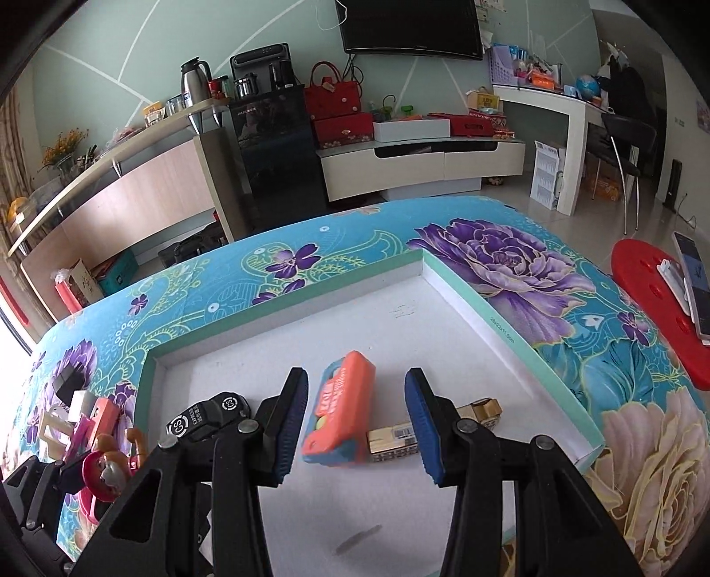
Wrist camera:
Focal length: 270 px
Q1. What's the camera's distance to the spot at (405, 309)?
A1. About 23.6 cm.

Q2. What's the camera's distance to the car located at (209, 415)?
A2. About 15.4 cm.

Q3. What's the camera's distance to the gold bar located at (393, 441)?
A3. About 13.4 cm.

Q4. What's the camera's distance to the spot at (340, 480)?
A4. About 13.9 cm.

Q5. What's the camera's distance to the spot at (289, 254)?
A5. About 32.3 cm.

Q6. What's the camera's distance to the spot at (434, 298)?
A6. About 24.0 cm.

